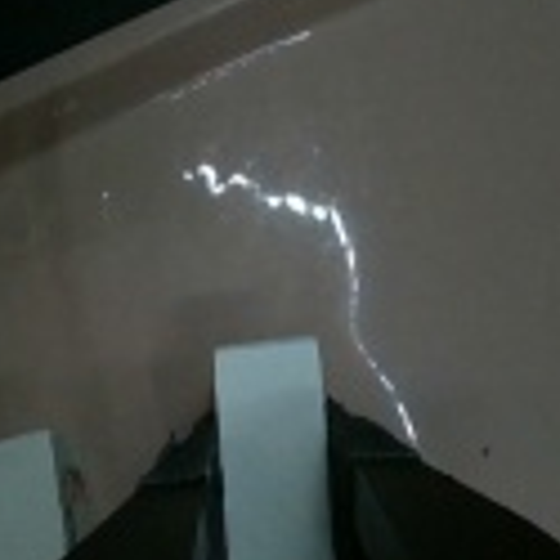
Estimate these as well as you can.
The point at column 100, row 221 has a depth from the camera of 17.5 cm.
From the viewpoint of this photo, the point at column 302, row 230 is 18.0 cm away.
As for the point at column 454, row 15 and the point at column 24, row 324, the farther away is the point at column 454, row 15.
The vector from the point at column 185, row 87 to the point at column 24, row 324 has a length of 6.1 cm.
The camera is separated from the point at column 221, row 212 by 17.9 cm.
The camera is separated from the point at column 185, row 87 by 18.4 cm.
